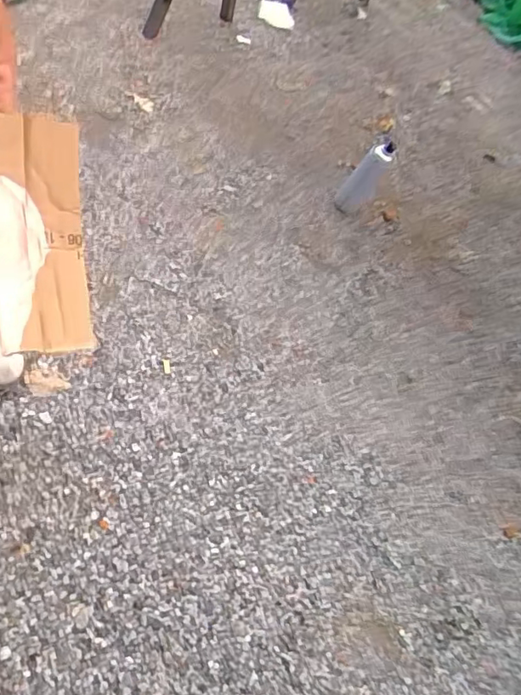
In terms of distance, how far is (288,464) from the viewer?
97.1 centimetres

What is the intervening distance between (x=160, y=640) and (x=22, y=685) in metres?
0.19

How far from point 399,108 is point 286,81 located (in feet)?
1.06

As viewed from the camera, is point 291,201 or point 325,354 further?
point 291,201

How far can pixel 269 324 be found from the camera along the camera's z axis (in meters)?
1.12

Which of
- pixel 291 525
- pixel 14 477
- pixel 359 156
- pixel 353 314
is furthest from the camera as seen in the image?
pixel 359 156

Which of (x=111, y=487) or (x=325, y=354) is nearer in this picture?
(x=111, y=487)

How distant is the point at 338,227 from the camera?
1.38m

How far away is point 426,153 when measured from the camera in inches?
64.78

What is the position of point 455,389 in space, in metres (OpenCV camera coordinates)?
(0.407, 0.094, 1.259)

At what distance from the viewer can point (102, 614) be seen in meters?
0.72

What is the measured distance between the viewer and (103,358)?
36.76 inches

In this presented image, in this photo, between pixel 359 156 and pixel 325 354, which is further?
pixel 359 156

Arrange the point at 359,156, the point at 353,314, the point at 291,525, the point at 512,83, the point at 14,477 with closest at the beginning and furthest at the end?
the point at 14,477, the point at 291,525, the point at 353,314, the point at 359,156, the point at 512,83

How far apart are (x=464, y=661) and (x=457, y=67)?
1.66 m

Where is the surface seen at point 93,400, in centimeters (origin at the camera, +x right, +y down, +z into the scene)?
(-27.8, 8.9, 88.8)

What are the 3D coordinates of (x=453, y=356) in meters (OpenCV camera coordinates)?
(0.430, 0.027, 1.348)

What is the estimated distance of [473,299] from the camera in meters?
1.37

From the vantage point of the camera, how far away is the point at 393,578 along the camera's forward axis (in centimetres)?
96.9

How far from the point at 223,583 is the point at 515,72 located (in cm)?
182.0

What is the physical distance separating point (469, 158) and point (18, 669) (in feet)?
5.12

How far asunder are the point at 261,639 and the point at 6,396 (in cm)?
53.3

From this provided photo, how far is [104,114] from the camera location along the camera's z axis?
123.7 cm
